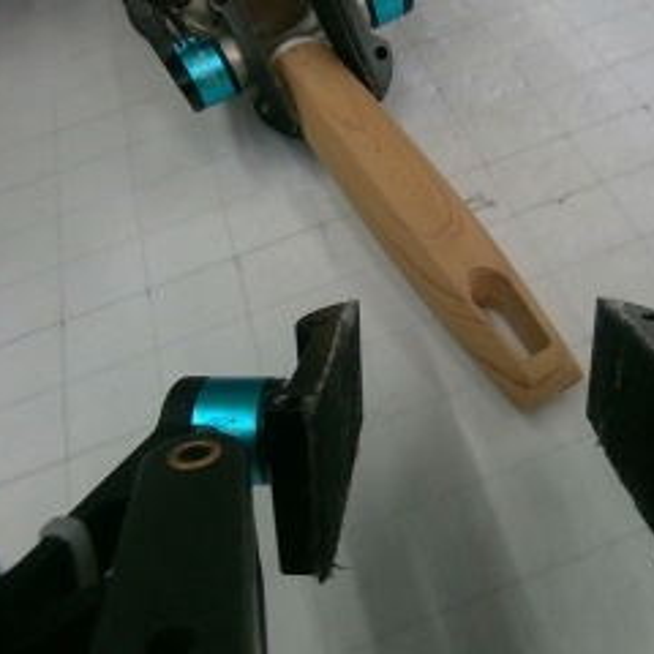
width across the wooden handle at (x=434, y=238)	0.8 in.
